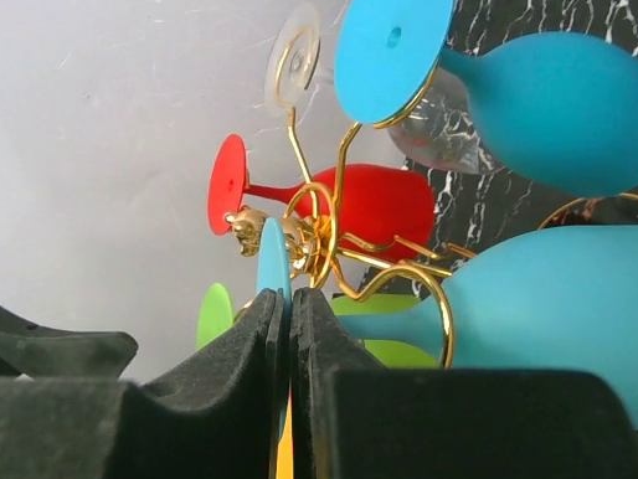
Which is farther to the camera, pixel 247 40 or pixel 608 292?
pixel 247 40

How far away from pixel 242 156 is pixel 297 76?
0.08 m

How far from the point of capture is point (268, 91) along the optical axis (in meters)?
0.31

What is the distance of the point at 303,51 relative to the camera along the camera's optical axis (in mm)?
281

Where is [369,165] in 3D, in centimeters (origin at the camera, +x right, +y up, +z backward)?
(4.2, 6.1, -40.5)

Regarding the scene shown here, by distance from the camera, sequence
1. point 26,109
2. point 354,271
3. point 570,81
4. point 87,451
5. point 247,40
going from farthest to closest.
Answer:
1. point 354,271
2. point 247,40
3. point 26,109
4. point 570,81
5. point 87,451

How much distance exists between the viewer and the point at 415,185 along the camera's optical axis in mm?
397

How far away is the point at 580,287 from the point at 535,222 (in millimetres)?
338

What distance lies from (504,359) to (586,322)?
0.03 metres

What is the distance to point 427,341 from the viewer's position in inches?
6.86

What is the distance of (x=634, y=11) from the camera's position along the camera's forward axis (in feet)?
1.38

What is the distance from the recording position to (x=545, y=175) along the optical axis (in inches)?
10.08

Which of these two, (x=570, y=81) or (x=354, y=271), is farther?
(x=354, y=271)

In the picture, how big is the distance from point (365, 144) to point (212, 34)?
24.6 centimetres

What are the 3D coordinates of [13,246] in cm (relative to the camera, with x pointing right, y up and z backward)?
(-35.0, -0.8, -55.1)

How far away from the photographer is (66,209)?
0.56 meters

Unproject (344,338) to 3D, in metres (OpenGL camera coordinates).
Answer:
(0.005, -0.020, -0.099)

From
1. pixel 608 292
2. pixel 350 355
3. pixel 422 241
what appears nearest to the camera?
pixel 350 355

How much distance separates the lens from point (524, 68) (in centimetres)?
22.5

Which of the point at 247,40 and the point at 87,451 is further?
the point at 247,40

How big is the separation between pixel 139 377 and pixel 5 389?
70.9cm

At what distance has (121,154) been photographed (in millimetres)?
562
